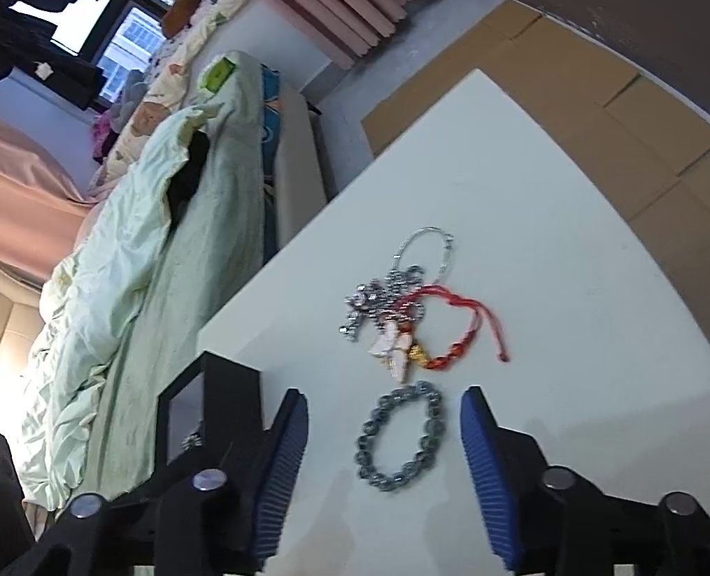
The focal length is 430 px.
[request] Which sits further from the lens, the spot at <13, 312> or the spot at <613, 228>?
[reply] The spot at <13, 312>.
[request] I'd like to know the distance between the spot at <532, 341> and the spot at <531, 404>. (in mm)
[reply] 33 millimeters.
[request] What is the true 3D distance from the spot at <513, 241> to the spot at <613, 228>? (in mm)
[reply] 63 millimeters.
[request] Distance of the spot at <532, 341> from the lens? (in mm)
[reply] 207 millimeters.
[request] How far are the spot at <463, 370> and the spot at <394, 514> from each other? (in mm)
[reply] 93 millimeters.
